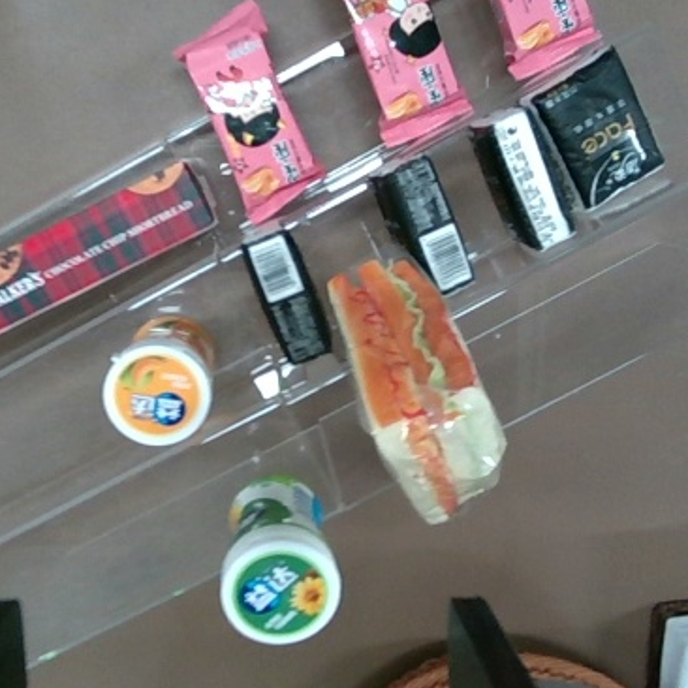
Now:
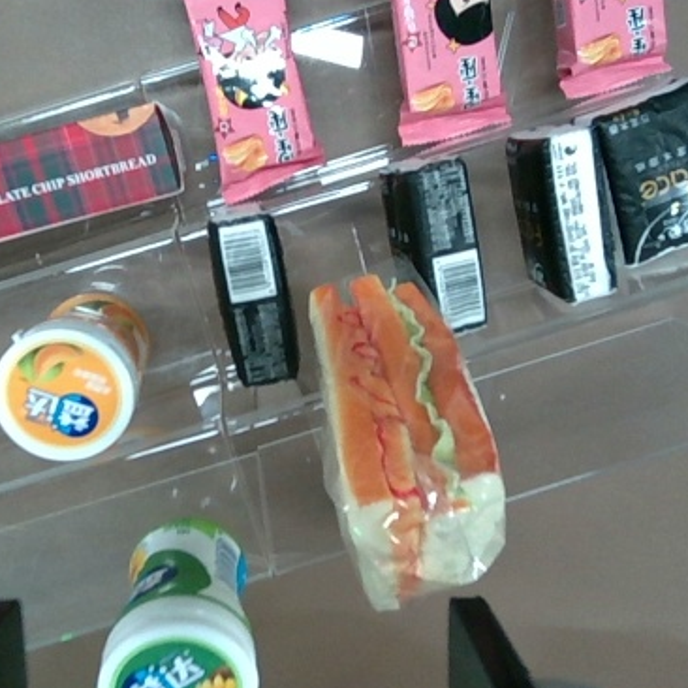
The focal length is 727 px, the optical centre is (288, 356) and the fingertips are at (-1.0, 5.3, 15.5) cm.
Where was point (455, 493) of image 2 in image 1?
[449, 407]
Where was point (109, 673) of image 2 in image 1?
[229, 586]
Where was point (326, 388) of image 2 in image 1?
[349, 351]
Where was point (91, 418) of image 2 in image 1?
[180, 409]
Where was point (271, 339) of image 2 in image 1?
[306, 324]
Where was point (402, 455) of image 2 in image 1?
[408, 388]
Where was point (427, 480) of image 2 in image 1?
[427, 401]
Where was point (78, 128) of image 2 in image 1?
[128, 193]
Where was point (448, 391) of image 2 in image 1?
[438, 336]
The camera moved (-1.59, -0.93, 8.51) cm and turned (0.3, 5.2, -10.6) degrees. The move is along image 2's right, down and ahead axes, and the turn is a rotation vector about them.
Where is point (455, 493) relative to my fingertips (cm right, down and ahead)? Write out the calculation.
Same point in image 1: (449, 407)
Lens distortion: small
Corrected for the turn = (449, 407) rotated by (-0.3, -5.2, 10.6) degrees = (369, 432)
Shift in x = 369 - 455 = -86 px
Pixels from centre = 369 - 288 = 81 px
Depth = (focal length * move right - pixels from centre * move ahead) / shift = (727 * (-1.59) - 81 * 8.51) / (-86) = (-1155.93 - 689.31) / (-86) = -1845.24 / (-86) = 21.5 cm
Right of the camera = (x - centre x) * depth / focal length = (455 - 288) * 21.5 / 727 = 4.9 cm
Down from the camera = (y - centre y) * depth / focal length = (493 - 356) * 21.5 / 727 = 4.1 cm
Offset = (right, down, depth) - fingertips = (4.9, 4.1, 21.5) - (-1.0, 5.3, 15.5) = (5.9, -1.2, 6.0) cm
Between the fingers? no
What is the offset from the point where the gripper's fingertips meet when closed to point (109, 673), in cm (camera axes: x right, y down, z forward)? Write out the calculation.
Same point in image 1: (229, 586)
Lens distortion: small
Corrected for the turn = (229, 586) rotated by (-0.3, -5.2, 10.6) degrees = (120, 572)
Shift in y = 572 - 673 = -101 px
Pixels from centre = 572 - 356 = 216 px
Depth = (focal length * move down - pixels from centre * move ahead) / shift = (727 * (-0.93) - 216 * 8.51) / (-101) = (-676.11 - 1838.16) / (-101) = -2514.27 / (-101) = 24.9 cm
Right of the camera = (x - centre x) * depth / focal length = (109 - 288) * 24.9 / 727 = -6.1 cm
Down from the camera = (y - centre y) * depth / focal length = (673 - 356) * 24.9 / 727 = 10.9 cm
Offset = (right, down, depth) - fingertips = (-6.1, 10.9, 24.9) - (-1.0, 5.3, 15.5) = (-5.1, 5.6, 9.4) cm
Between the fingers? no
